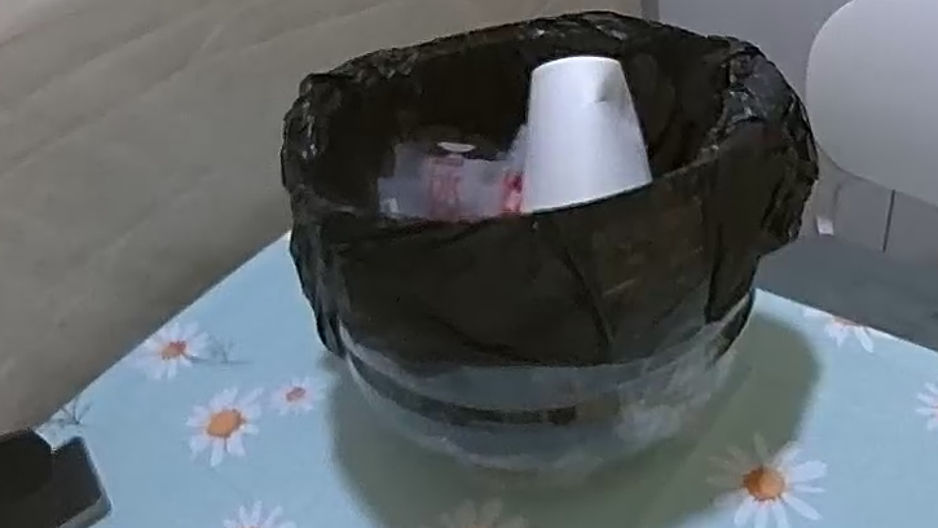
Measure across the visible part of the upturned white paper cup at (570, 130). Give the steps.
Real span ~ 6.3 cm
Edges: (528, 139), (637, 117)
Span in the image = sqrt((637 - 528)**2 + (139 - 117)**2) = 111 px
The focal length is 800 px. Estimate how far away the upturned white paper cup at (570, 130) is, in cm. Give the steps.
Distance = focal length * real span / span in the image = 800 * 6.3 / 111 = 45.4 cm
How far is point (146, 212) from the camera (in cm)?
57.8
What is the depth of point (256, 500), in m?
0.444
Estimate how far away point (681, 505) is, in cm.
41.0
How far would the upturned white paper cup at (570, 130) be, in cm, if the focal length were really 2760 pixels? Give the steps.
Distance = focal length * real span / span in the image = 2760 * 6.3 / 111 = 156.6 cm
